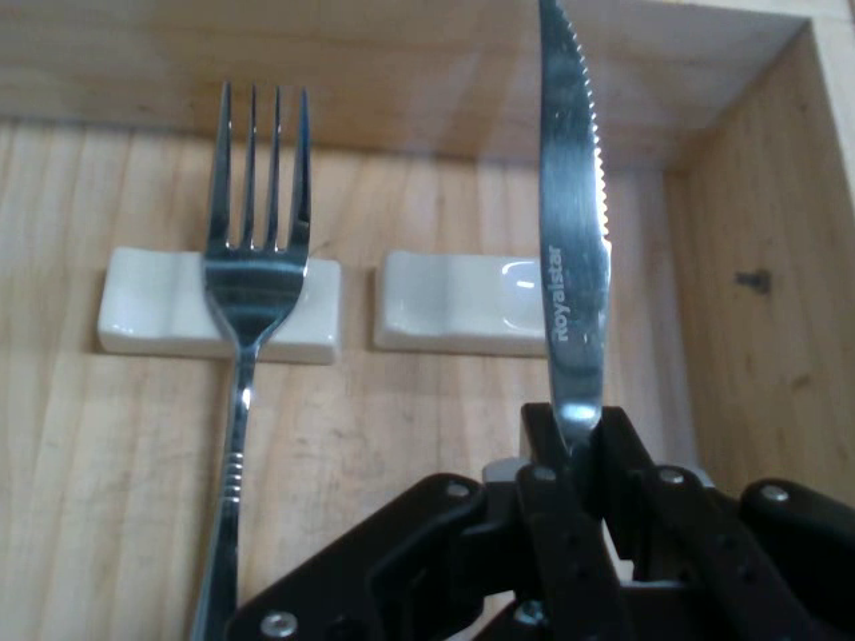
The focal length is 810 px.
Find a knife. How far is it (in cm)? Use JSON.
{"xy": [576, 255], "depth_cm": 17.7}
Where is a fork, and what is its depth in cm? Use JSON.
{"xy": [255, 281], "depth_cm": 25.7}
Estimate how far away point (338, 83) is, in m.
0.279
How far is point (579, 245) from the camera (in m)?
0.177
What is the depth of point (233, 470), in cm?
24.3
